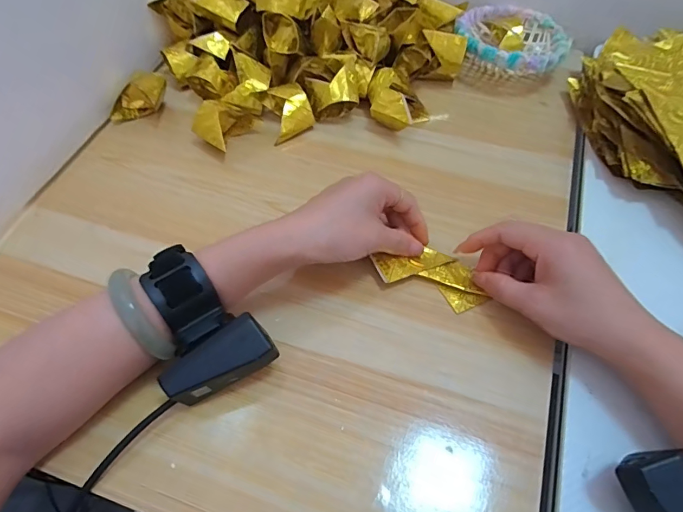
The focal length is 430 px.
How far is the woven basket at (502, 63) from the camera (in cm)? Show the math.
Edges: (456, 33), (567, 34)
True size ≈ 12.4 cm
Apparent size = √((567 − 456)² + (34 − 33)²) = 111 px
Depth = focal length × true size ÷ apparent size = 430 × 12.4 ÷ 111 = 48.0 cm
